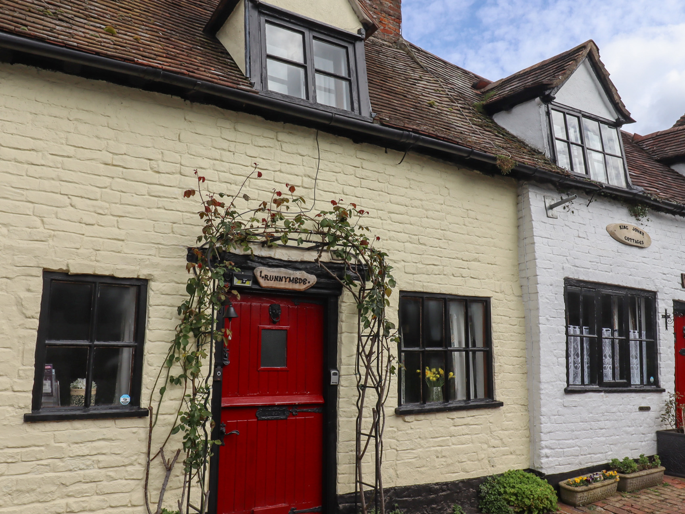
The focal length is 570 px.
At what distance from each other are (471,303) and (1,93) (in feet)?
17.1

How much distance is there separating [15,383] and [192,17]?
458 cm

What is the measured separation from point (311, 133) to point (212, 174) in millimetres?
1223

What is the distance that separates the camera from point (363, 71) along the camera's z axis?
21.6 feet

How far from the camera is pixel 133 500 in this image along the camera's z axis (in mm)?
4545

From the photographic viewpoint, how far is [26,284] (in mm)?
4318

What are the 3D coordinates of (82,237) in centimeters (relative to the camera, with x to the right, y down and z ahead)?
(-210, -16, 458)

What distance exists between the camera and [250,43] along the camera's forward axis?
5950 millimetres

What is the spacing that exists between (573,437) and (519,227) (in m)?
2.78

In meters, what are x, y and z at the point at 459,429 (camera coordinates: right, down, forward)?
(1.33, 1.95, 6.43)

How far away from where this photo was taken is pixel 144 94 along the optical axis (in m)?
5.06

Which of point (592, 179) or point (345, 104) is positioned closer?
point (345, 104)

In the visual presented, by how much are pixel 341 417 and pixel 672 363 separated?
591cm

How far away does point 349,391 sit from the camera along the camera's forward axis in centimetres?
576

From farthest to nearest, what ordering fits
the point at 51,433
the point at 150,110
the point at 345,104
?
the point at 345,104 > the point at 150,110 > the point at 51,433

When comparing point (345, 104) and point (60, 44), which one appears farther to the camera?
point (345, 104)

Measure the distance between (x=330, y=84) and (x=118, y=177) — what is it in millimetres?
2689

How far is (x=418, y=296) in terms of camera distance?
6.42 metres

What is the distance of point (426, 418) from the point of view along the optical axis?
6.20m

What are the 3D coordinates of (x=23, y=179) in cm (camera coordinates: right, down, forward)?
(-249, -60, 443)

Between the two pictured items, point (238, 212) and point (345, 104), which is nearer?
point (238, 212)

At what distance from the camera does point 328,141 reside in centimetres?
605

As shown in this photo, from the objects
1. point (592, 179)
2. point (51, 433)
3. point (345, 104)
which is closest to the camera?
point (51, 433)
